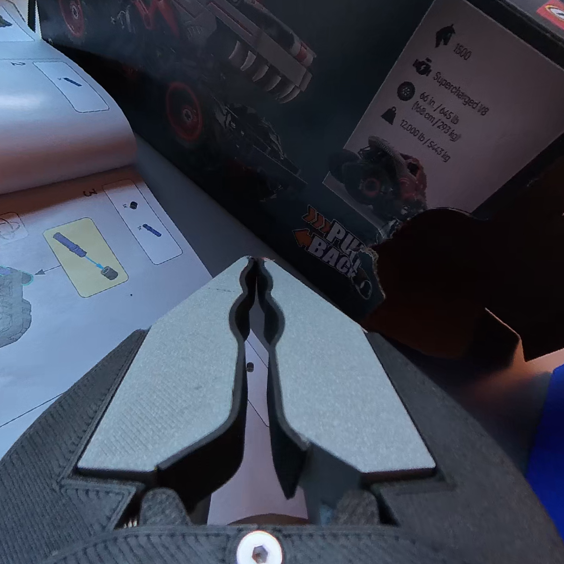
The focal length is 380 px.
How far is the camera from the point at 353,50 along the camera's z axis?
0.137 meters

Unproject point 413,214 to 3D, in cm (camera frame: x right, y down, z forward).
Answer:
(5.3, -2.7, 15.8)

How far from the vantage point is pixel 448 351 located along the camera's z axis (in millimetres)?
208

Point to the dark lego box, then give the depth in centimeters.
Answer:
(246, 42), 15.7 centimeters

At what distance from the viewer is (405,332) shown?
0.689 ft

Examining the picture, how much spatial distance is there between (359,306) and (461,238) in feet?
0.274

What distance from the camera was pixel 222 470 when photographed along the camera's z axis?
7.1 centimetres

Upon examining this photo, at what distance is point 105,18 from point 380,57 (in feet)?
0.486

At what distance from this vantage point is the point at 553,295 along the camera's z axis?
9.05 inches

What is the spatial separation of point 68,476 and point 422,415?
65 mm

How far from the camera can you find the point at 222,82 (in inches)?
6.87

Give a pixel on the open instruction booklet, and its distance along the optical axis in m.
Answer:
(3,275), 0.154 m

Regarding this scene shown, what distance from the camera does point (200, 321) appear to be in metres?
0.098

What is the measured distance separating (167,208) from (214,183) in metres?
0.030

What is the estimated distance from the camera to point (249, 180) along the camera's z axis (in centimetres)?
19.9

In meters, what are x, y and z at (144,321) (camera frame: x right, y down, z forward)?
(-0.063, 0.018, 0.167)
